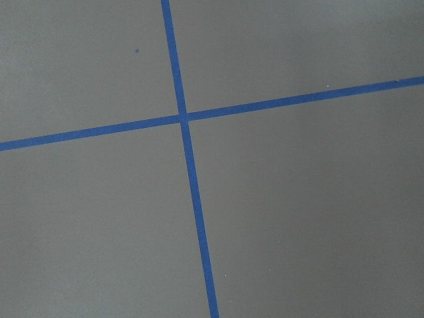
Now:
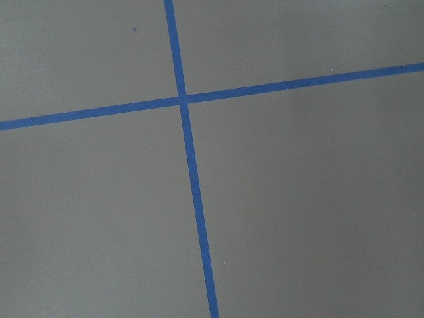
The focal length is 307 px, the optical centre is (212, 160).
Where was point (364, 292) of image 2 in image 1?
[364, 303]
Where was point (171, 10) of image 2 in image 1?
[171, 32]
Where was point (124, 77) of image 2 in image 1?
[127, 97]
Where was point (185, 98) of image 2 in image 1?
[186, 116]
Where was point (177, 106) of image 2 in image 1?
[178, 124]
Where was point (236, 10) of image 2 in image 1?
[233, 30]
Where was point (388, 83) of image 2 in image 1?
[383, 97]
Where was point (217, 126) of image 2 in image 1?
[217, 142]
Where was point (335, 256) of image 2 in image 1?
[334, 268]
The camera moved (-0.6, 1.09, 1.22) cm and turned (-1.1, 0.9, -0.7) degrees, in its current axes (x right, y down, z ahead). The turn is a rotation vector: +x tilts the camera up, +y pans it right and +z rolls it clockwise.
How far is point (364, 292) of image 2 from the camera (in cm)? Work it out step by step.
In image 1: (364, 303)
Lens distortion: small
With the camera's turn undone = (364, 303) rotated by (1.1, -0.9, 0.7) degrees = (355, 297)
Disparity in x = 355 - 364 = -9 px, too small to triangulate
Estimated depth ≈ 36.7 cm
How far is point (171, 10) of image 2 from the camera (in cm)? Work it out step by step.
In image 1: (171, 32)
Lens distortion: small
With the camera's turn undone = (171, 32) rotated by (1.1, -0.9, 0.7) degrees = (167, 24)
Disparity in y = 24 - 10 = 14 px
Pixels from centre = 24 - 160 = -136 px
Depth = (focal length · move down - pixels from centre · move ahead) / disparity = (307 · 1.09 - (-136) · 1.22) / 14 = (334.63 - (-165.92)) / 14 = 500.55 / 14 = 35.8 cm
